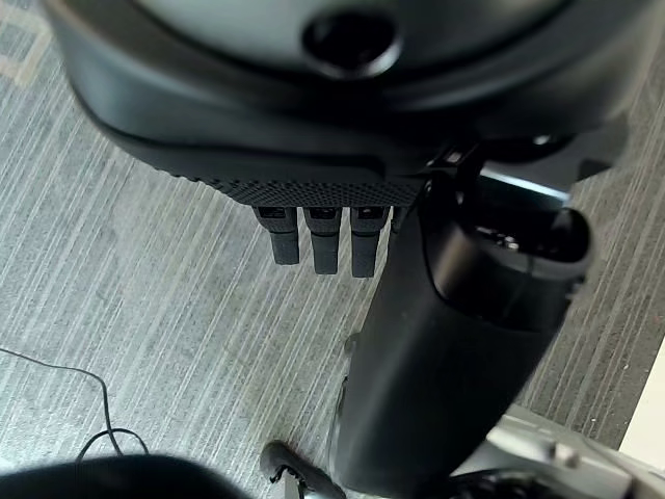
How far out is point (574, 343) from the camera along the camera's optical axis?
22.51 inches

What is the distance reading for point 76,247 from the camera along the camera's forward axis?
2.052 ft

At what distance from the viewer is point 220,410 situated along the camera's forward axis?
1.945ft

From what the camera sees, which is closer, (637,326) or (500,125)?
(500,125)

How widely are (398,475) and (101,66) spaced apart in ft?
0.386

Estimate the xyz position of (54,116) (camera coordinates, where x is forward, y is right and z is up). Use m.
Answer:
(0.648, -0.608, 0.304)

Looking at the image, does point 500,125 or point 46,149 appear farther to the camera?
point 46,149

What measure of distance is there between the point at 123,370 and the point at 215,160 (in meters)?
0.714

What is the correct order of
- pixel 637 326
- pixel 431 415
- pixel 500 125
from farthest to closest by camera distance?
pixel 637 326 > pixel 431 415 > pixel 500 125

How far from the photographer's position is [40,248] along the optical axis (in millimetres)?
628

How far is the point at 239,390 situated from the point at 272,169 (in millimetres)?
616

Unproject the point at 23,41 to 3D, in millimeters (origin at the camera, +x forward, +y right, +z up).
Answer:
(666, -712, 489)

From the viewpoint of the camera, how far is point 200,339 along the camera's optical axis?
604 mm

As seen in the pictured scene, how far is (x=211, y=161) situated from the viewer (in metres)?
0.061

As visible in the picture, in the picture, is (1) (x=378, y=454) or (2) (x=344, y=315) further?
(2) (x=344, y=315)

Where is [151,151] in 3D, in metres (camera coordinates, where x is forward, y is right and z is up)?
(0.059, -0.037, 0.021)

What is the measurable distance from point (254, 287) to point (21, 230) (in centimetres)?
49.4

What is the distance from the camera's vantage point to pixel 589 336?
572 mm

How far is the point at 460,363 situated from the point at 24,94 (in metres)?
1.000

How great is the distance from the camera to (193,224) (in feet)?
2.035

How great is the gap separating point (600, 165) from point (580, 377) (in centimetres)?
67.2

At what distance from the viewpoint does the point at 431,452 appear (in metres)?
0.086

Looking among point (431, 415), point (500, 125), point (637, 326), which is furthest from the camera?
point (637, 326)
